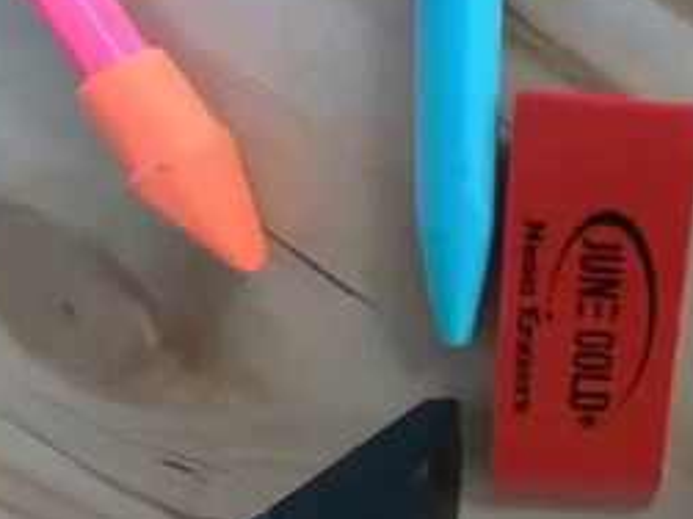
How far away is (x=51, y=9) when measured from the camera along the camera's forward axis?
10.0cm

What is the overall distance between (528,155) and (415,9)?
20 millimetres

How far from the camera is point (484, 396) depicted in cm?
10.7

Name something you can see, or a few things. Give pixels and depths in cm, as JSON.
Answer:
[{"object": "red eraser", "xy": [594, 296], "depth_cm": 9.5}]

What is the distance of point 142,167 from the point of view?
101 millimetres

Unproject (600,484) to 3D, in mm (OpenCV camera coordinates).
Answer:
(30, 27, 102)

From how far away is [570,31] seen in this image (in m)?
0.095

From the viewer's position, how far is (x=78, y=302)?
115 millimetres

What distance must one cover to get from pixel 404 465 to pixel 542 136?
3.7 centimetres

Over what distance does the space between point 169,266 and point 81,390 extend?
0.020m

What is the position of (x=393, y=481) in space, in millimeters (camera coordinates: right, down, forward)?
(4, 20, 81)

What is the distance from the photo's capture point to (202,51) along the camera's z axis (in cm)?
10.4

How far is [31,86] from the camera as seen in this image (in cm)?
11.0

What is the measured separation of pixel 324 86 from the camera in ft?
0.335

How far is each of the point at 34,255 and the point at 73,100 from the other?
0.019 meters

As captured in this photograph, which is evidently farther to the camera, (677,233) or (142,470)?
(142,470)

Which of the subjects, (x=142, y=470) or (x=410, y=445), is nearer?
(x=410, y=445)
